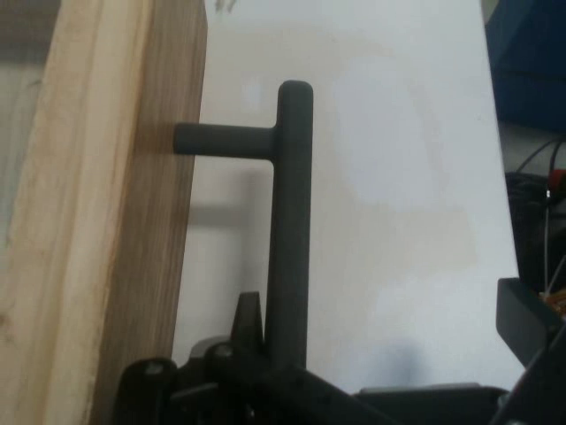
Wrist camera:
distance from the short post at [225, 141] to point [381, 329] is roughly 5 inches
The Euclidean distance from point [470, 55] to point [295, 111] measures 7 inches.
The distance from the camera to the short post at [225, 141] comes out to 7 inches.
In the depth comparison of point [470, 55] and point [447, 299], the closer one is point [447, 299].
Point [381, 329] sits 10 inches from the camera.
